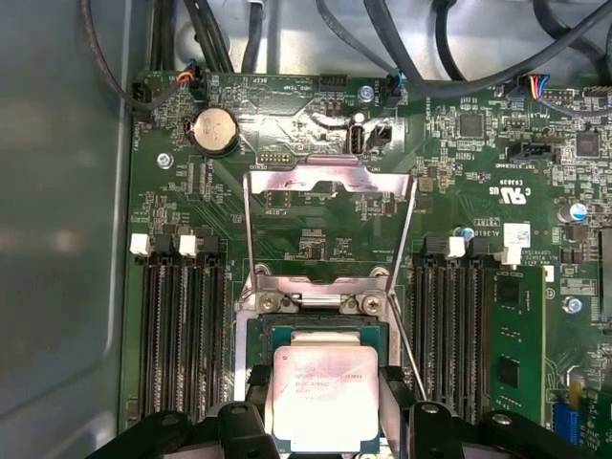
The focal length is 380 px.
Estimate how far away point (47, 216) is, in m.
0.12
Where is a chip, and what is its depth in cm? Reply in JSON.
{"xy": [470, 121], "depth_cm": 18.3}
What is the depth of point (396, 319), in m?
0.17
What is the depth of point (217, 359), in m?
0.17
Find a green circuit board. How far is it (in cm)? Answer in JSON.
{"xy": [323, 233], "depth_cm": 17.8}
